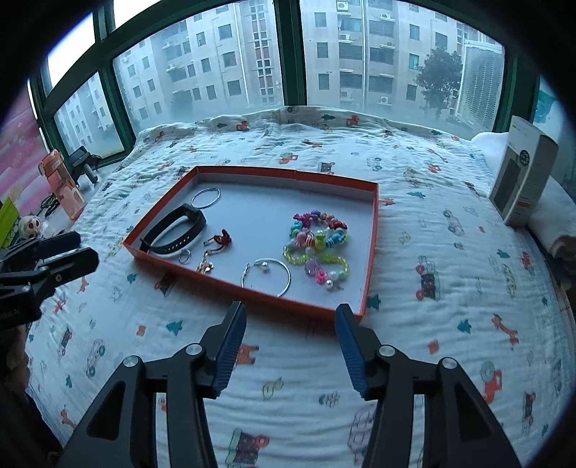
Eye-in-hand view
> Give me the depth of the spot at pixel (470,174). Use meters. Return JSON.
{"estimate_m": 0.328}
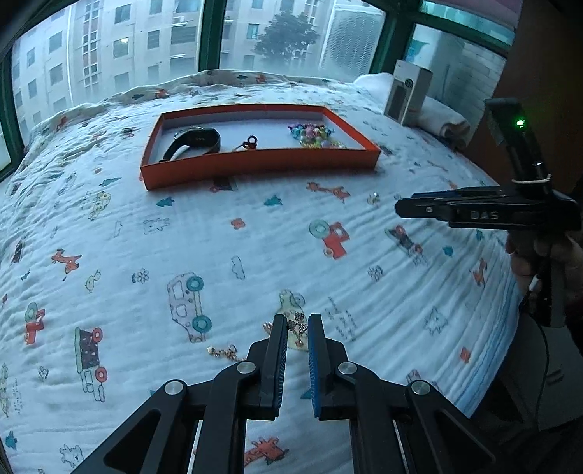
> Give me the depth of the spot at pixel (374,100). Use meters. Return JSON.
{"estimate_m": 0.632}
